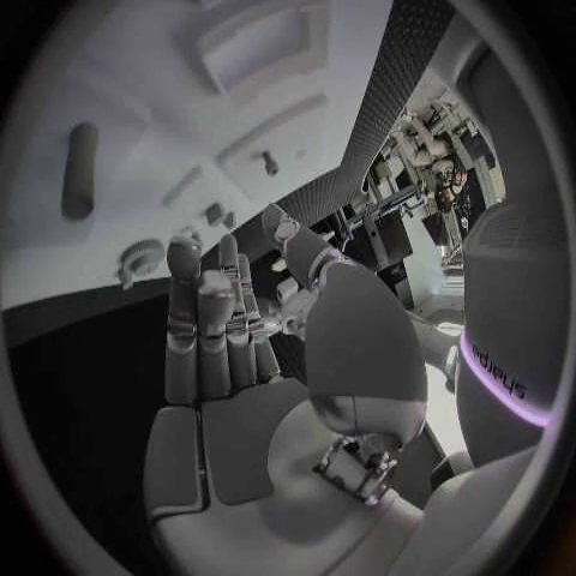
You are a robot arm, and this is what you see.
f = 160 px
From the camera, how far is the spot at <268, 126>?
11.3 cm

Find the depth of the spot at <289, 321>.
38.9 cm

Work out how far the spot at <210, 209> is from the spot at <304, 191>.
19.6 cm

